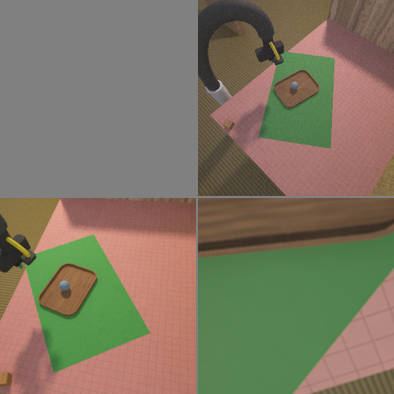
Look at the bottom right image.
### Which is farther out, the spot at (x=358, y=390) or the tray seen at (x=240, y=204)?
The spot at (x=358, y=390), it's more distant.

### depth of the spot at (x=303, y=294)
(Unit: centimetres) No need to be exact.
24cm, roughly.

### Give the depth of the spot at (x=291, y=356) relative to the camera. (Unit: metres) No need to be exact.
About 0.27m from the camera.

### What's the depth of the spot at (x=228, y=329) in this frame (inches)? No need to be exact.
Approximately 11in.

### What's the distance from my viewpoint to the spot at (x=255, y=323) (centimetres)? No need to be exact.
Estimated at 26cm.

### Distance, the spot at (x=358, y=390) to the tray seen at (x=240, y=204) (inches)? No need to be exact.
About 36in apart.

